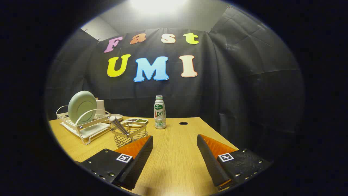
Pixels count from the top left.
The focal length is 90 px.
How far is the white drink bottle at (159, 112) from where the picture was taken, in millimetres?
434 mm

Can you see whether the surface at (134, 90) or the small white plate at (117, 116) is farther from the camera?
The surface at (134, 90)

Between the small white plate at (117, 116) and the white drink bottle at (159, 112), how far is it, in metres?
0.388 m

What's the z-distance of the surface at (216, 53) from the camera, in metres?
0.815 m

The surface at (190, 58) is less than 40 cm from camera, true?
Nope

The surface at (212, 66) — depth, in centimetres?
84.5 cm

